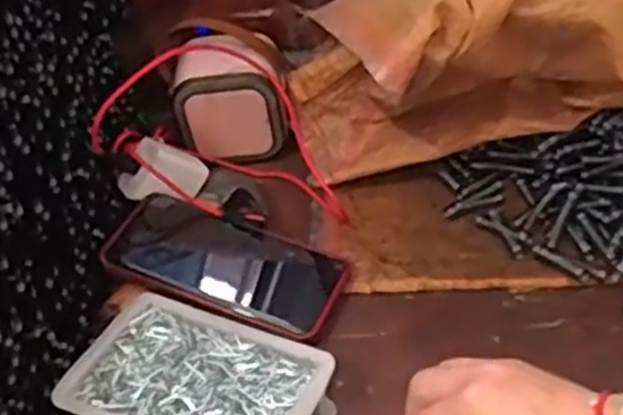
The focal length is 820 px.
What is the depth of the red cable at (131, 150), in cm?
62.8
